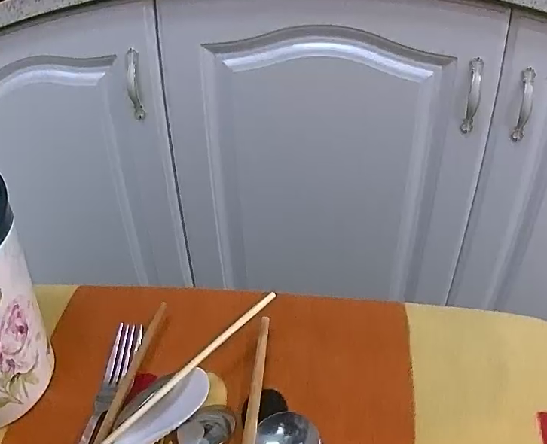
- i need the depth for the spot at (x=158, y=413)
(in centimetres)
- 23 cm.
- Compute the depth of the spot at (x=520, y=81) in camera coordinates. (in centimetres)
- 54 cm.
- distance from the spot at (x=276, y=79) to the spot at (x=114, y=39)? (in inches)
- 9 in.
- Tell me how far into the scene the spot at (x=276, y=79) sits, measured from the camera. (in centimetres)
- 60 cm.
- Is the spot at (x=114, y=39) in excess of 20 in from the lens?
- Yes.
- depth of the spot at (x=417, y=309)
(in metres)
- 0.32 m.
